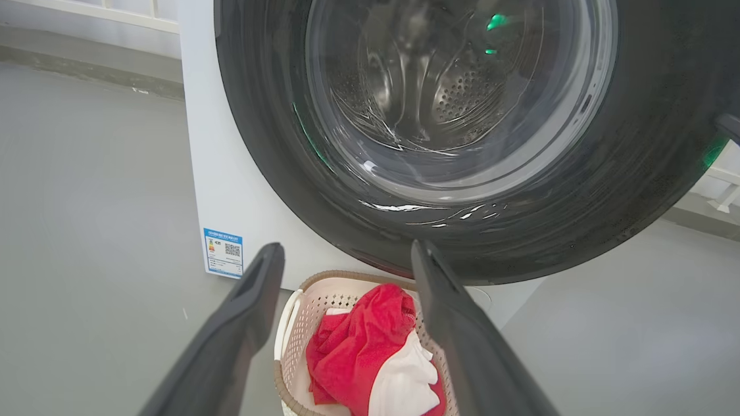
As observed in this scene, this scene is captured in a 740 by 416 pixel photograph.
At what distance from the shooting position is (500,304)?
0.57m

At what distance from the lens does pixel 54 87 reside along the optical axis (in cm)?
84.2

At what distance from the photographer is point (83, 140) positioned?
72.6 cm

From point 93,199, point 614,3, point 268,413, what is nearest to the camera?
point 614,3

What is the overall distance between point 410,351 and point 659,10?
490 millimetres

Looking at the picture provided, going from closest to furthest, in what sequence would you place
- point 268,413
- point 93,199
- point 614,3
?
point 614,3 → point 268,413 → point 93,199

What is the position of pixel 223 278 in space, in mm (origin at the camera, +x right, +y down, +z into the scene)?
(-278, 134, 589)

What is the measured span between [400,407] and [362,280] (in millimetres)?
194

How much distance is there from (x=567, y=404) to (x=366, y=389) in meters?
0.47

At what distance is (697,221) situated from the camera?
1405 mm

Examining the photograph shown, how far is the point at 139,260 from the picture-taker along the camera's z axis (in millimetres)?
555

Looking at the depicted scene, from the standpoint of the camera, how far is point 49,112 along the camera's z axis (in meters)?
0.75

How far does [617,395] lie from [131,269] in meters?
1.04

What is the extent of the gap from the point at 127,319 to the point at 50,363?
0.10m

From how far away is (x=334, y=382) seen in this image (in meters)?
0.47

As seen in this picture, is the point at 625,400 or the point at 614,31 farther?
the point at 625,400

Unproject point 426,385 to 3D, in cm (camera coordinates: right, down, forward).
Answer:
(8.8, 27.6, 48.5)

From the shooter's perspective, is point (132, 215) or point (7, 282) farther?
point (132, 215)

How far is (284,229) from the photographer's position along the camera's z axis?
521 millimetres

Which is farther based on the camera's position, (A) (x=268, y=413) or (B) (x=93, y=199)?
(B) (x=93, y=199)

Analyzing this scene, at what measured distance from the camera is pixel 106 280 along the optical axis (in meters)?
0.51

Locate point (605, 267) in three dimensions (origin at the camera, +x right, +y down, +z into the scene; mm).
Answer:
(824, 210, 1108)
